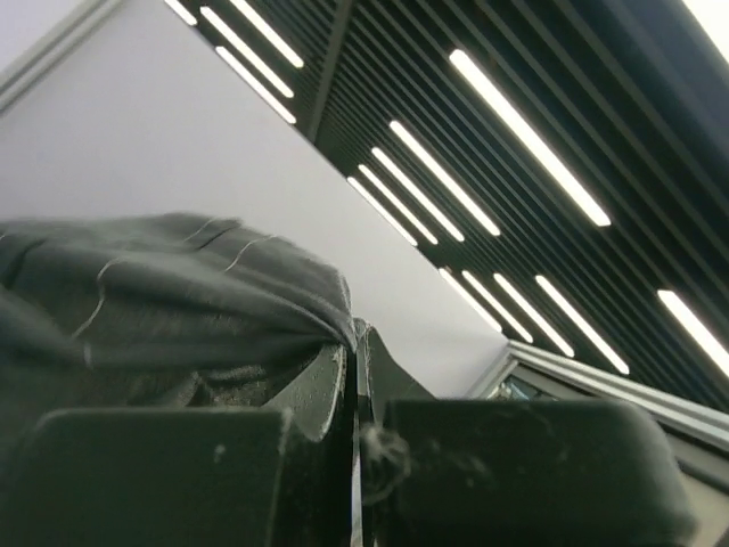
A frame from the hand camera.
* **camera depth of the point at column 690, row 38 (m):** 1.27
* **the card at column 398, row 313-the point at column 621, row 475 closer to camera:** not in frame
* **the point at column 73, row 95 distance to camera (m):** 0.75
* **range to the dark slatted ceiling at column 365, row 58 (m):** 2.63
